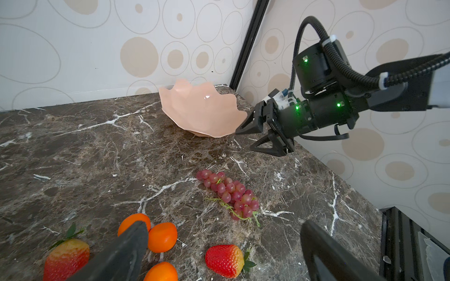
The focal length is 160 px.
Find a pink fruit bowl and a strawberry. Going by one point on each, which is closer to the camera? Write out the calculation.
Pink fruit bowl: pixel (201, 109), depth ≈ 52.6 cm
Strawberry: pixel (224, 260), depth ≈ 23.7 cm
Comparison: 23.7 < 52.6
Closer to the camera: strawberry
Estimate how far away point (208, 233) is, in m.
0.28
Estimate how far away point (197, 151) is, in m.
0.41
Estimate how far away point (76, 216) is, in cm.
24.2
